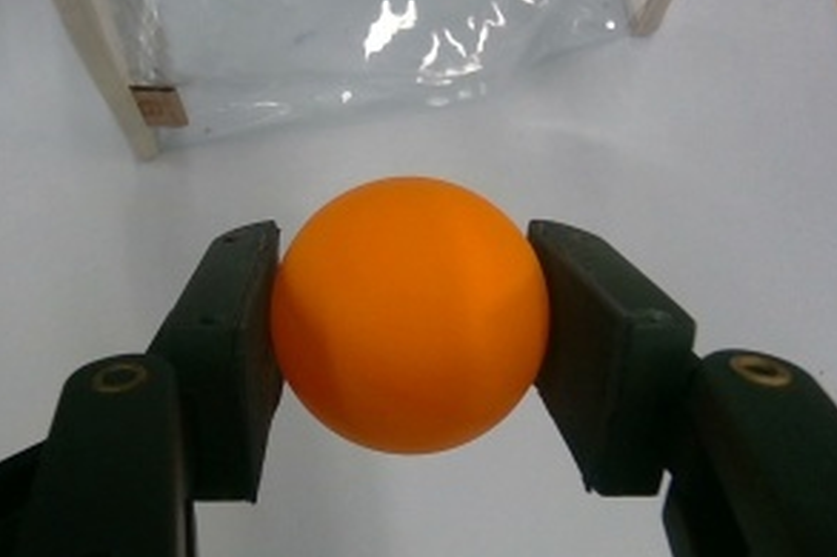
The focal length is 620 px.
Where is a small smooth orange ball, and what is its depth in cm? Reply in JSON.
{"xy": [407, 295], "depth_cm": 8.8}
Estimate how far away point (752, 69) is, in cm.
28.4
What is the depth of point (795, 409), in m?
0.065
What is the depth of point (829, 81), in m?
0.281
